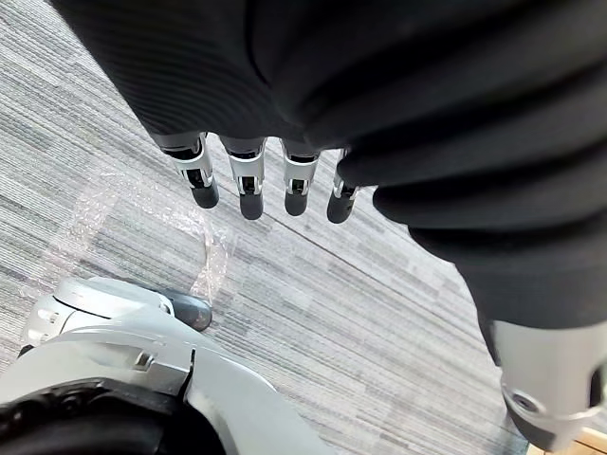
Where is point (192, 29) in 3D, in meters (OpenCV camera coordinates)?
(-0.022, -0.038, 0.053)

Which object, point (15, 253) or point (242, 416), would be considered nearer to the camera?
point (242, 416)

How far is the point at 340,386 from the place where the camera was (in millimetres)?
664

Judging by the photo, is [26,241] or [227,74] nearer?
[227,74]

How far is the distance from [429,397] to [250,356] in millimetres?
483

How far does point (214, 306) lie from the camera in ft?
1.90

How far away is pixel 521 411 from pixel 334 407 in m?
0.65

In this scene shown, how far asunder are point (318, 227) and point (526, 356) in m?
0.57

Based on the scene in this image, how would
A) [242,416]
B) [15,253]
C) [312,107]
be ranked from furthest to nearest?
[15,253] > [242,416] > [312,107]

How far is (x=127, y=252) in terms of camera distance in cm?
52.9

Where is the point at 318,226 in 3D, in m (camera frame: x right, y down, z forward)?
(0.014, -0.026, 0.648)

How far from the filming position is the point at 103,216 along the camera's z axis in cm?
51.7

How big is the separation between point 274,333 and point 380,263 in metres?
0.30

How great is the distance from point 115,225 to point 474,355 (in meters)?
0.92

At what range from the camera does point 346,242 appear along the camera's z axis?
26.39 inches

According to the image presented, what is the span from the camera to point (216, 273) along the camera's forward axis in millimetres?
579

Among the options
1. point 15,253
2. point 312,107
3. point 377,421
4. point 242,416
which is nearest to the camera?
point 312,107

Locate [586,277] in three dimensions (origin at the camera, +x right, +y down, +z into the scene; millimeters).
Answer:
(61, 9, 63)

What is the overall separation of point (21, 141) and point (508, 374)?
71.3 centimetres

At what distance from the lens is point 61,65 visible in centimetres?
49.7

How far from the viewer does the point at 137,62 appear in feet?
0.21

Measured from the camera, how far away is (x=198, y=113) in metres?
0.08

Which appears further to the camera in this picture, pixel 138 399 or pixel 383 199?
pixel 138 399
